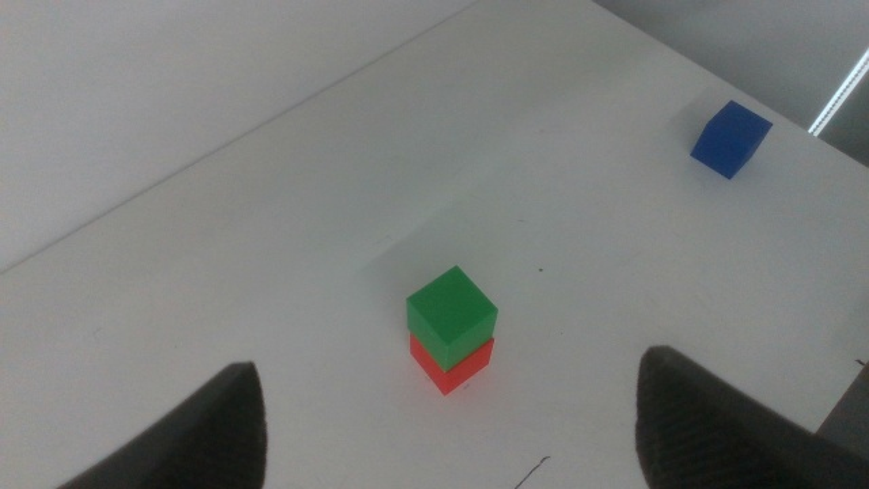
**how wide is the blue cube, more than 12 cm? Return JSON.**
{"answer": false}

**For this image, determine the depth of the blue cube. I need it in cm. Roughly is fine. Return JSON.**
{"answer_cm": 63}

